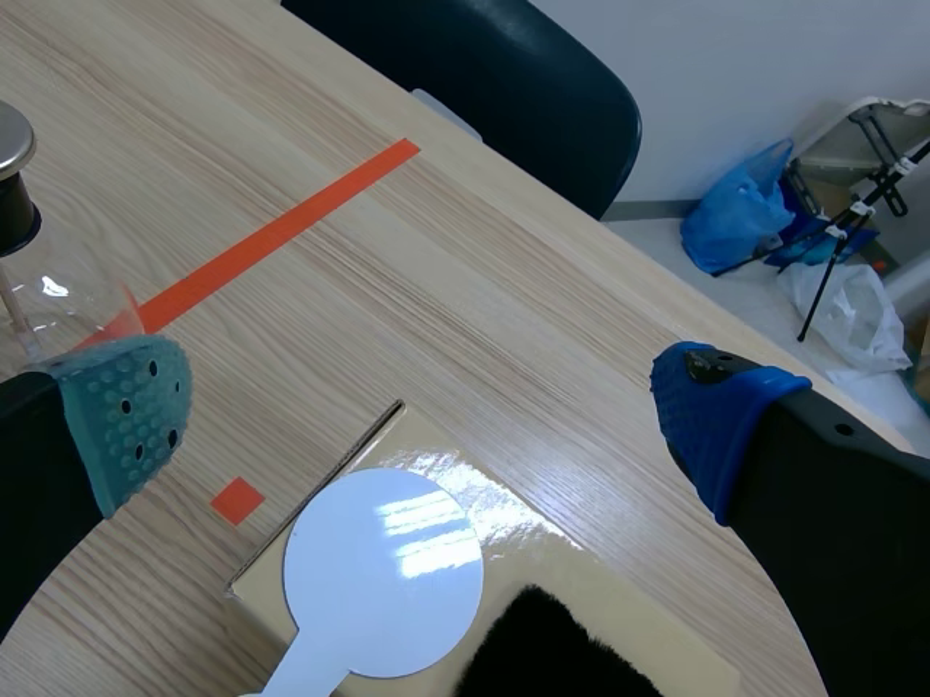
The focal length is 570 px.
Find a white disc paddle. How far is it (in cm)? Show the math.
Location: (382, 555)
Opposite edges: (284, 575), (476, 607)
Size in the image = sqrt((476 - 284)**2 + (607 - 575)**2) = 195 px
Real size ~ 6.6 cm
Distance from the camera = focal length * real size / size in the image = 570 * 6.6 / 195 = 19.3 cm
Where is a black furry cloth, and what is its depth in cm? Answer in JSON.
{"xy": [538, 652], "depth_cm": 19.2}
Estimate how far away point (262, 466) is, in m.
0.305
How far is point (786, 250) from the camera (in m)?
1.768
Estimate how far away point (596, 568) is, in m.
0.221
